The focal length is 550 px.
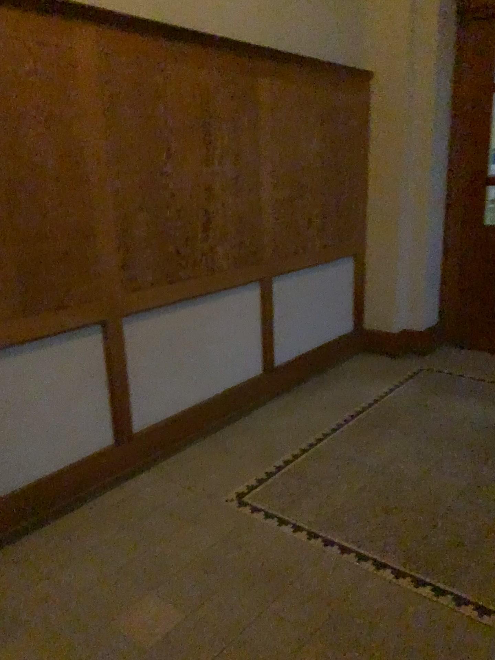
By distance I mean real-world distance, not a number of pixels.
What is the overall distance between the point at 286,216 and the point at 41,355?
6.29ft

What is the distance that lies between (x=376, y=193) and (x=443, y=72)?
1.07 m

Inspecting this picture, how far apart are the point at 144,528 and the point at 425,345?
123 inches

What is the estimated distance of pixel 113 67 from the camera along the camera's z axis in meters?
2.51

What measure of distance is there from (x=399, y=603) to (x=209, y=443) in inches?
59.3

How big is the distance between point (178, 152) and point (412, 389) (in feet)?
7.69

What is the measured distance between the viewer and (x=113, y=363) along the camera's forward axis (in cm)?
277

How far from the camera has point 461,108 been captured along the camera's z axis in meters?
4.39

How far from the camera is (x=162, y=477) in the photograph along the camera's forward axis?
2.90 metres

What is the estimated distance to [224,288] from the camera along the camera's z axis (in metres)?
3.35

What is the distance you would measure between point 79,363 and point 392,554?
1625mm

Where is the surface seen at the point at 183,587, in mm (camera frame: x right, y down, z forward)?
(-243, 1015, 2113)

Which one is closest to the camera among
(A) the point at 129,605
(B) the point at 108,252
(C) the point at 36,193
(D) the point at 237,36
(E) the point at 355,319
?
(A) the point at 129,605

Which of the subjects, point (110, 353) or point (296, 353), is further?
point (296, 353)

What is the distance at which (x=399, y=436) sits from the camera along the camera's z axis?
3.29 meters

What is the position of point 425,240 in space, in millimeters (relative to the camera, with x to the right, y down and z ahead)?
(1497, -694, 4613)

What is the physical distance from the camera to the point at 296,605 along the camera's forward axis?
6.59 feet

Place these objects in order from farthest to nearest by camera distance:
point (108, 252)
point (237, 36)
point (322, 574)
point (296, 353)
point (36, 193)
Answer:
point (296, 353) → point (237, 36) → point (108, 252) → point (36, 193) → point (322, 574)

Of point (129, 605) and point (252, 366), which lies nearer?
point (129, 605)

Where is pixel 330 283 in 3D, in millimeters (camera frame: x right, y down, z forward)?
(653, -306, 4309)

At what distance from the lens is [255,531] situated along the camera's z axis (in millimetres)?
2447

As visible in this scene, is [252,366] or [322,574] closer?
[322,574]

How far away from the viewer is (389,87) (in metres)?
4.24
